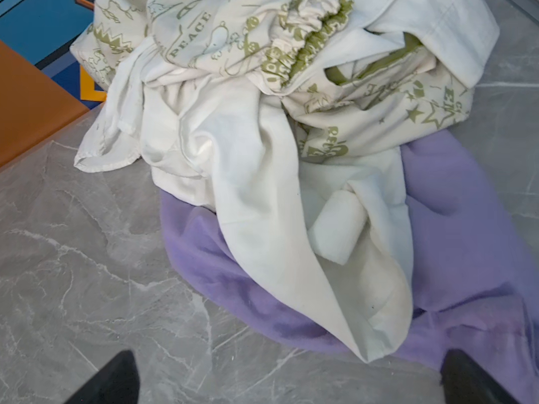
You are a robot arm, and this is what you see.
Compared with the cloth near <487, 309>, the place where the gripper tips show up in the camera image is lower.
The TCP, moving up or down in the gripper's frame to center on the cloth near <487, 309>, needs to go 0.052m down.
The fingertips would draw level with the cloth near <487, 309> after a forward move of 0.066m.
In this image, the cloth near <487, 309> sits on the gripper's right.
